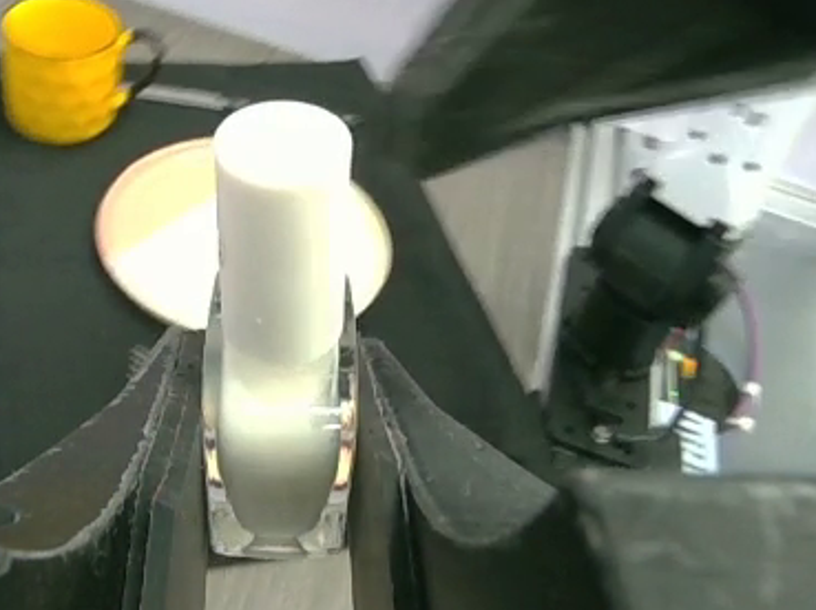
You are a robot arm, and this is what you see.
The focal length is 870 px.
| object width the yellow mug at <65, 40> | 109 millimeters. |
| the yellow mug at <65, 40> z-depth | 673 millimeters. |
